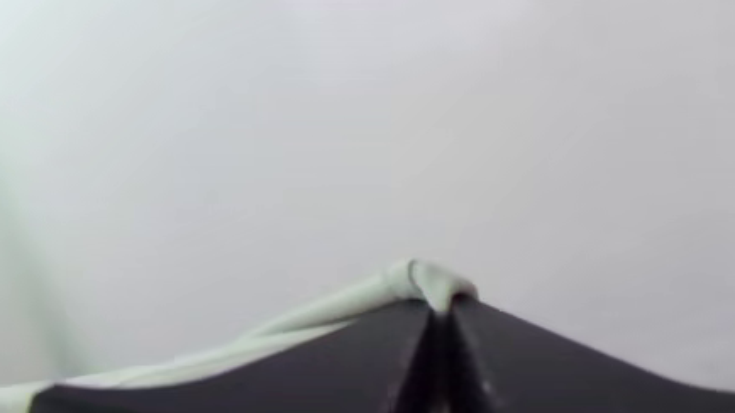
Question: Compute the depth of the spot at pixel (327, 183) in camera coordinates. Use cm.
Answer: About 47.7cm.

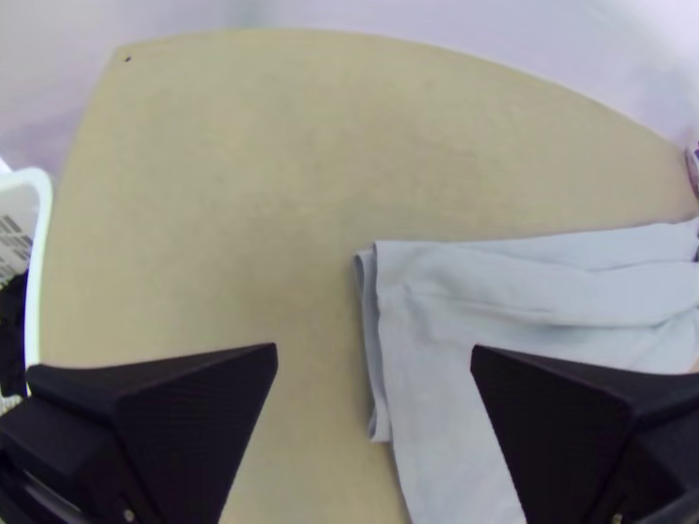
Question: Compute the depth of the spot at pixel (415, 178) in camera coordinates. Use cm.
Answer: About 23.4cm.

